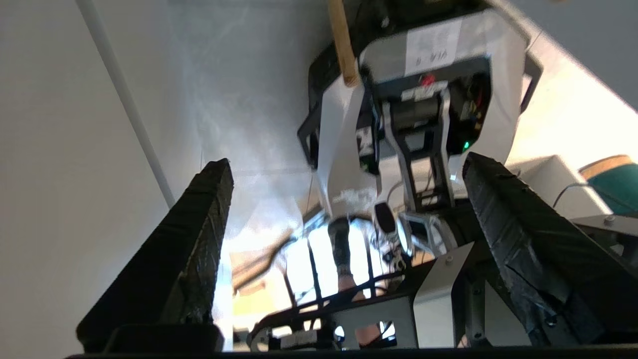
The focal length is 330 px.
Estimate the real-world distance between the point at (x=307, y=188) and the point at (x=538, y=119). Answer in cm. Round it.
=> Roughly 87 cm in a straight line.
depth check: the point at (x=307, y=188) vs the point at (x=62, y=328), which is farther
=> That would be the point at (x=307, y=188).
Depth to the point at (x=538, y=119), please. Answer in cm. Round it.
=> About 116 cm from the camera.
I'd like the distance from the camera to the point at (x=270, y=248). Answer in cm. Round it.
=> Around 150 cm.
